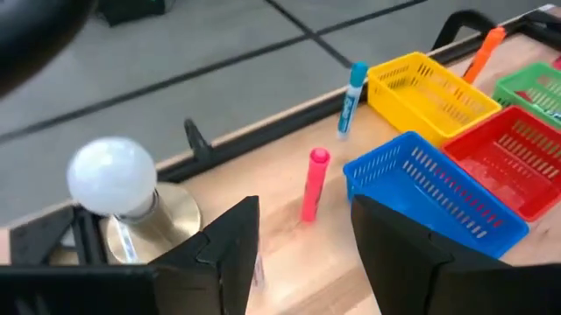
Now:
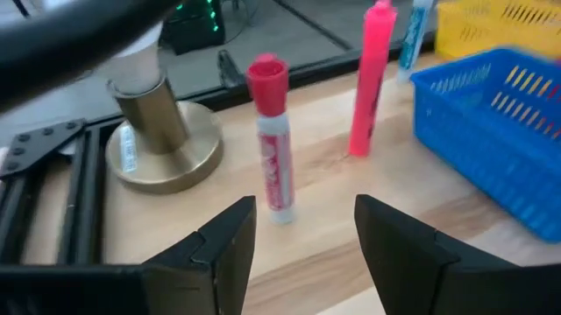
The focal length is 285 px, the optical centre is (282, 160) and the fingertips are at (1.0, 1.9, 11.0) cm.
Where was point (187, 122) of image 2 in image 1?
[171, 209]
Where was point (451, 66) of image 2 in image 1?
[371, 154]
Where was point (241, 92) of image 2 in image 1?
[209, 161]
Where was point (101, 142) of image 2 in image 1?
[94, 225]
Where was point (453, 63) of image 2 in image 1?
[375, 153]
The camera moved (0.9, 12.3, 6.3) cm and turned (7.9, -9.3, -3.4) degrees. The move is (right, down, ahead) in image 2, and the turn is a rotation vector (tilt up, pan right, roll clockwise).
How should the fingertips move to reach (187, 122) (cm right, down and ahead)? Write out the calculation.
In image 1: (171, 209)
Lens distortion: small
With the camera's turn undone = (171, 209) rotated by (-7.9, 9.3, 3.4) degrees = (215, 242)
Disparity in y = 242 - 122 = 120 px
Pixels from centre = 242 - 160 = 82 px
Depth = (focal length * move down - pixels from centre * move ahead) / disparity = (285 * 12.3 - 82 * 6.3) / 120 = (3505.5 - 516.6) / 120 = 2988.9 / 120 = 24.9 cm
Right of the camera = (x - centre x) * depth / focal length = (187 - 282) * 24.9 / 285 = -8.3 cm
Down from the camera = (y - centre y) * depth / focal length = (122 - 160) * 24.9 / 285 = -3.3 cm
From the fingertips = (right, down, depth) - fingertips = (-8.3, -3.3, 24.9) - (1.0, 1.9, 11.0) = (-9.3, -5.2, 13.9) cm
Between the fingers? no
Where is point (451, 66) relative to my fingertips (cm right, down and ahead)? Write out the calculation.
In image 1: (371, 154)
Lens distortion: small
With the camera's turn undone = (371, 154) rotated by (-7.9, 9.3, 3.4) degrees = (425, 202)
Disparity in y = 202 - 66 = 136 px
Pixels from centre = 202 - 160 = 42 px
Depth = (focal length * move down - pixels from centre * move ahead) / disparity = (285 * 12.3 - 42 * 6.3) / 136 = (3505.5 - 264.6) / 136 = 3240.9 / 136 = 23.8 cm
Right of the camera: about 14.4 cm
Down from the camera: about -8.0 cm
From the fingertips = (right, down, depth) - fingertips = (14.4, -8.0, 23.8) - (1.0, 1.9, 11.0) = (13.4, -9.9, 12.8) cm
Between the fingers? no
